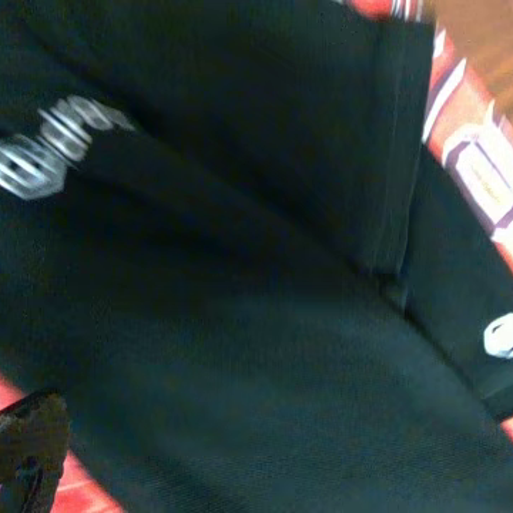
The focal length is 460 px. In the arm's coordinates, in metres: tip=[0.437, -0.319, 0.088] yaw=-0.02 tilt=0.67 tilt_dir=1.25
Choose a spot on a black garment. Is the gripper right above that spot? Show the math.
Black garment: pixel (225, 314)
Where the gripper would land: (243, 391)
Gap right in the picture ≈ -0.008 m
Gap up in the picture ≈ 0.027 m
Picture right, in the arm's axes = (cos(yaw), sin(yaw)) = (cos(-0.02), sin(-0.02)) = (1.000, -0.020)
Picture up, in the arm's axes = (-sin(yaw), cos(yaw)) = (0.020, 1.000)
Move = gap right * picture right + gap up * picture up = -0.008 * (1.000, -0.020) + 0.027 * (0.020, 1.000) = (-0.007, 0.027) m
Target = tip + move = (0.437, -0.319) + (-0.007, 0.027) = (0.430, -0.292) m
Length of the move = sqrt((-0.007)^2 + 0.027^2) = 0.028 m
Lined up (within 0.02 m)? 0.028 >= 0.02, so no
